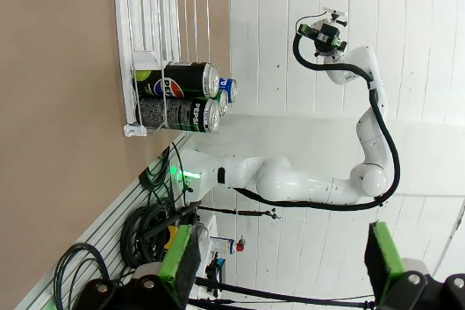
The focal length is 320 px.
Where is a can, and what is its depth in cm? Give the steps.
Position in the image: (187, 78)
Opposite edges: (135, 79), (218, 79)
Size in the image = 218 - 135 = 83 px
True size ≈ 13.5 cm
Distance from the camera = focal length × true size / size in the image = 320 × 13.5 / 83 = 52.0 cm
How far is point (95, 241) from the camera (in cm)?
66.0
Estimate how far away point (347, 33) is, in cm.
177.5
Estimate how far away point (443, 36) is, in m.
1.609
